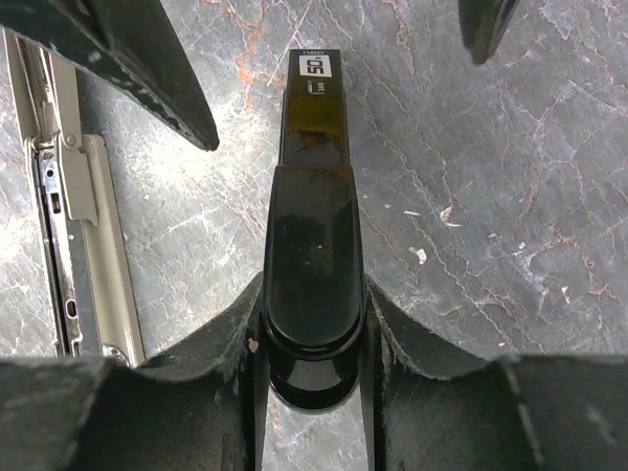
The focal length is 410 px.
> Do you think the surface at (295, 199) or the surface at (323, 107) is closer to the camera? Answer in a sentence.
In the comparison between the surface at (295, 199) and the surface at (323, 107), the closer to the camera is the surface at (295, 199).
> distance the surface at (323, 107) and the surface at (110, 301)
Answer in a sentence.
The surface at (110, 301) lies at a distance from the surface at (323, 107) of about 0.167 m.
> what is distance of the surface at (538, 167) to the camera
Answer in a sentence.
From the viewpoint of this photo, the surface at (538, 167) is 0.205 m away.
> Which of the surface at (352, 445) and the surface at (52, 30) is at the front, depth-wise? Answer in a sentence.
Of the surface at (352, 445) and the surface at (52, 30), the camera is closer to the surface at (52, 30).
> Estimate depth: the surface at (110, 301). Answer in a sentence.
In camera coordinates, the surface at (110, 301) has a depth of 0.233 m.
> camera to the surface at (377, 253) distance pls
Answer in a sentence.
In this image, the depth of the surface at (377, 253) is roughly 0.219 m.
